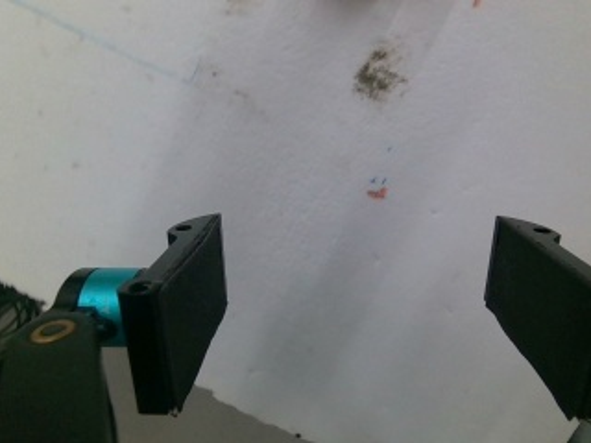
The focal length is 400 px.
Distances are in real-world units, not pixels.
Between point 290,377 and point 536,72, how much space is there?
0.186 m

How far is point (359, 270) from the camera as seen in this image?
0.194 m

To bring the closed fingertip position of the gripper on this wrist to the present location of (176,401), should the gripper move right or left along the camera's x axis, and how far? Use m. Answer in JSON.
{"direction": "left", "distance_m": 0.038}

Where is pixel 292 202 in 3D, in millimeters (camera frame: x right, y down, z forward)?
(-1, -9, 194)

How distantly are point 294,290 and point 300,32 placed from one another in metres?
0.122

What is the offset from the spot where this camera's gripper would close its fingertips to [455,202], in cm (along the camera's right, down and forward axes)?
(5.9, -1.7, 7.1)

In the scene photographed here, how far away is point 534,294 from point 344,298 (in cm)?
11.9

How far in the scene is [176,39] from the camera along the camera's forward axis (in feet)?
0.632

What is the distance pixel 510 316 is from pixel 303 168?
0.394ft

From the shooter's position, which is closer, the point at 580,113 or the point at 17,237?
the point at 580,113

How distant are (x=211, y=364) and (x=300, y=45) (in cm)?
16.4

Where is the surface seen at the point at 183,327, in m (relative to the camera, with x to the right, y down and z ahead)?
(-0.022, 0.021, 0.079)

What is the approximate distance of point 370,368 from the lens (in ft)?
0.651

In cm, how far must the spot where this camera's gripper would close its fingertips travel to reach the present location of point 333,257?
8.3

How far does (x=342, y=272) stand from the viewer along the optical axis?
0.195m

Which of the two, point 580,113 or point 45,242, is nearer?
point 580,113

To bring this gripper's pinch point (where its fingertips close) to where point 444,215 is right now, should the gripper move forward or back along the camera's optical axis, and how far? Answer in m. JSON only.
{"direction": "forward", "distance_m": 0.073}

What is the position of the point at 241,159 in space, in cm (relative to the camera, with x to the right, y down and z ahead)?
(-2.6, -3.0, 19.5)

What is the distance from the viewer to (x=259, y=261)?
0.656 ft

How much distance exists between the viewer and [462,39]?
175 mm

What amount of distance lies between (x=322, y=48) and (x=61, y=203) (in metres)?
0.151

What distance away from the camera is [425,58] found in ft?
0.584

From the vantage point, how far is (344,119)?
0.186 m

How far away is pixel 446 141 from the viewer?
18.1 centimetres
